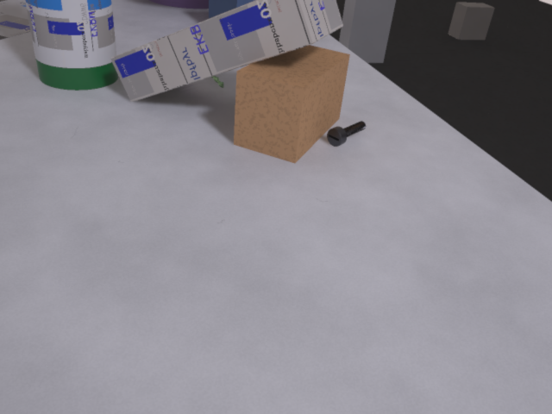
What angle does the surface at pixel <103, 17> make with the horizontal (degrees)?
90
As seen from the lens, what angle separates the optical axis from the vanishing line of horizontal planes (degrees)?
34
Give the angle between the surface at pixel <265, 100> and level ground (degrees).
90
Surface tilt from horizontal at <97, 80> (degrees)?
90
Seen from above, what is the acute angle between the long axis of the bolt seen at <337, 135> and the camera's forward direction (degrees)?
40
